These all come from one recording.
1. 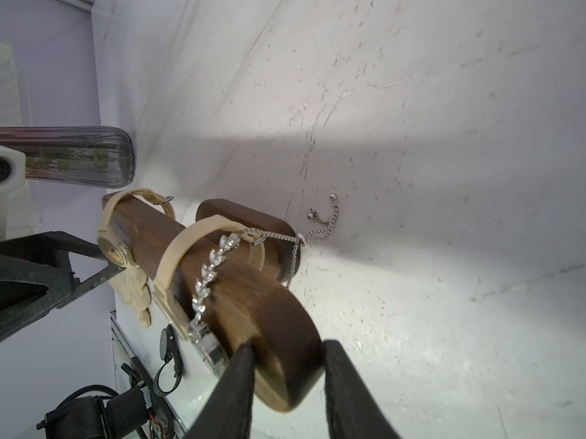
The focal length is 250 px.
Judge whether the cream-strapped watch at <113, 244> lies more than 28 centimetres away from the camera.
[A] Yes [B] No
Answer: B
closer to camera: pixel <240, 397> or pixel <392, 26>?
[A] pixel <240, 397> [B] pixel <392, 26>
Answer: A
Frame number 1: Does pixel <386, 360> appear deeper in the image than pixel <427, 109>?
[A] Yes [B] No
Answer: A
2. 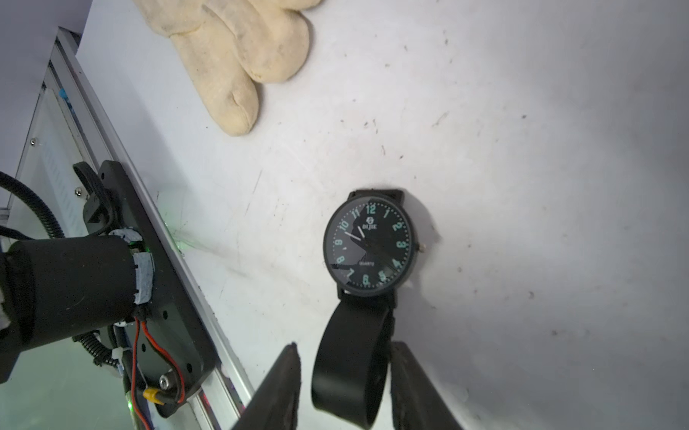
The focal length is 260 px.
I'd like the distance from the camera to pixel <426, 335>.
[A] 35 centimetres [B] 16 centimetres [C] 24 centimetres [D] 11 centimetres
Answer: D
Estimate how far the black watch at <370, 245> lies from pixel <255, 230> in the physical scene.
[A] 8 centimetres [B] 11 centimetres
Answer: A
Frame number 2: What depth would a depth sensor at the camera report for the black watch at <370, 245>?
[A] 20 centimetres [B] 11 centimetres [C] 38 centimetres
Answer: B
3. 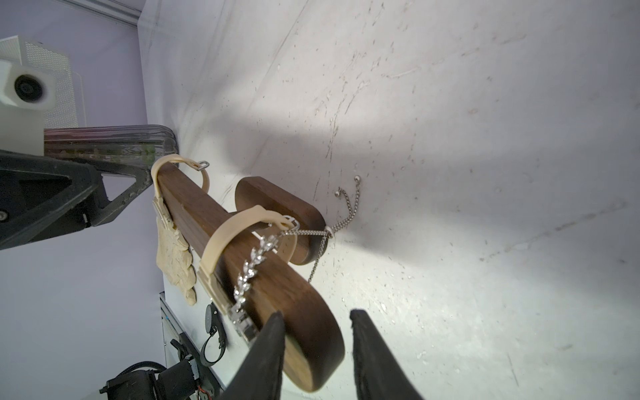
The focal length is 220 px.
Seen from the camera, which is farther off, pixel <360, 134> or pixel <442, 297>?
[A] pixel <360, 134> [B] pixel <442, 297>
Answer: A
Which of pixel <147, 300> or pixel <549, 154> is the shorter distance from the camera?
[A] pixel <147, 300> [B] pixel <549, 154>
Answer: B
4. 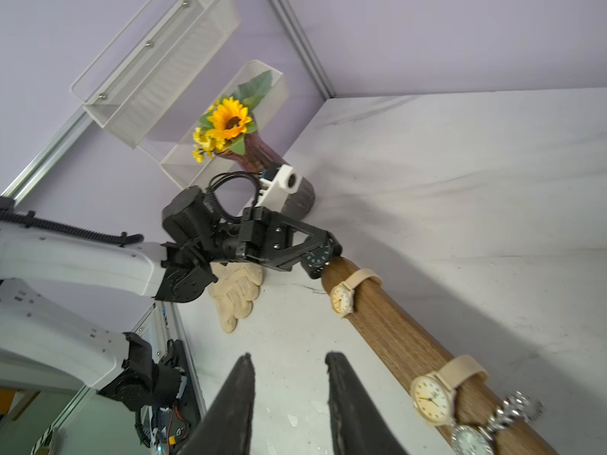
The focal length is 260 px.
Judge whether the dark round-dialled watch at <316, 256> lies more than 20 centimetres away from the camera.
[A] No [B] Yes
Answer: B
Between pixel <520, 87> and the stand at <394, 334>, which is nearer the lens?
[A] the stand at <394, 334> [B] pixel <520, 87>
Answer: A
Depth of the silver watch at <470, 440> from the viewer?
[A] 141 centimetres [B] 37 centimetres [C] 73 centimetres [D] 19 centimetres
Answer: D
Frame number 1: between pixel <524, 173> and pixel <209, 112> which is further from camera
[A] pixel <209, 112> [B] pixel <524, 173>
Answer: A
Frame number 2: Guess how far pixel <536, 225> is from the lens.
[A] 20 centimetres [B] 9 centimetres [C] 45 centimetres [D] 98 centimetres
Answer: B
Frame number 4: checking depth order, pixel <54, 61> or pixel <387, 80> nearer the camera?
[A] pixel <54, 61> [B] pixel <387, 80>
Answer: A
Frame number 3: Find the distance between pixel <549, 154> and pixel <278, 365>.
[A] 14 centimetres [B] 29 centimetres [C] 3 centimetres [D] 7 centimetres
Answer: A
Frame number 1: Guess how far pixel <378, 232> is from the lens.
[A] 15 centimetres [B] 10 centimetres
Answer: A
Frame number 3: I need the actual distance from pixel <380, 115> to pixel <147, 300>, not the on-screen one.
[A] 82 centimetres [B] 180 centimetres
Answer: A
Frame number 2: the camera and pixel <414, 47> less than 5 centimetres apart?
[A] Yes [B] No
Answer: B
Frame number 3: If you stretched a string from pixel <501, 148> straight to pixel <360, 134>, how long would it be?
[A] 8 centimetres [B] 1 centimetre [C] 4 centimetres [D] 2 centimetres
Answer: A
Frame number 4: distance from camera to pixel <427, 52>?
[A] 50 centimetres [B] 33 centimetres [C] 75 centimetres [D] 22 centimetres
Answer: A
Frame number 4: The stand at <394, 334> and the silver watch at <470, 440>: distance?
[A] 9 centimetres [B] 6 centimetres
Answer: A
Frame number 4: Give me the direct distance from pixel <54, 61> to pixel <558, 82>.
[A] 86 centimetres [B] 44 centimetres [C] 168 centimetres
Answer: A
